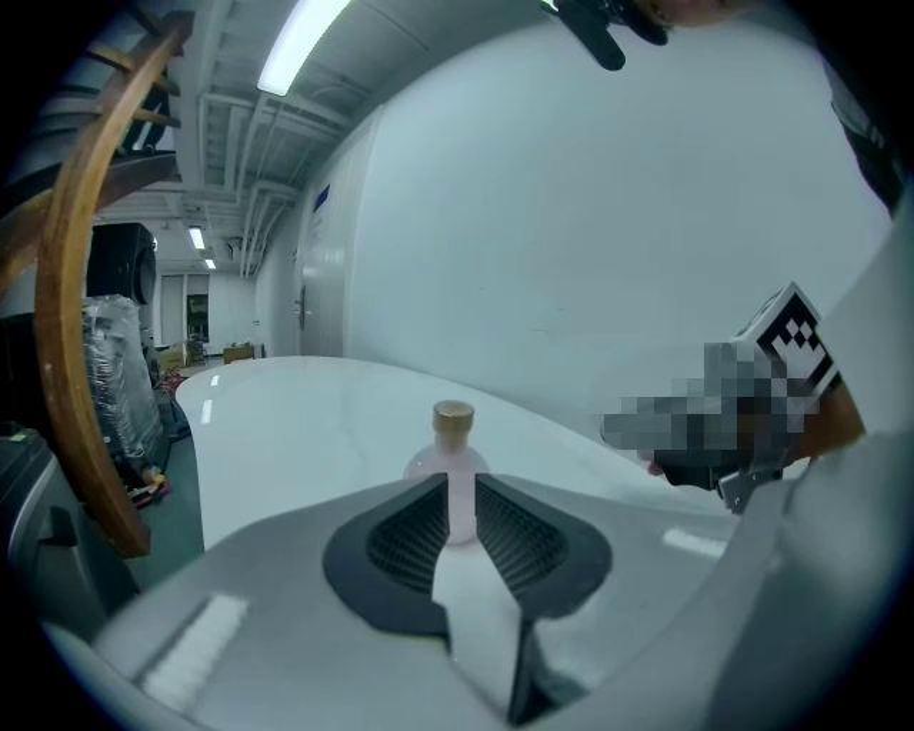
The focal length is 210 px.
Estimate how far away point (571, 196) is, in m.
0.34
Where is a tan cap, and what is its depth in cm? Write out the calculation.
Position in the image: (452, 417)
Opposite edges: (433, 416), (473, 416)
Size in the image = 473 − 433 = 40 px
Actual size ≈ 2.5 cm
Depth = focal length × actual size ÷ size in the image = 210 × 2.5 ÷ 40 = 13.1 cm
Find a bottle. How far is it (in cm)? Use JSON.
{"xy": [449, 456], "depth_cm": 14.5}
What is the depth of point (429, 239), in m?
0.57
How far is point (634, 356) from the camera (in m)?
0.33
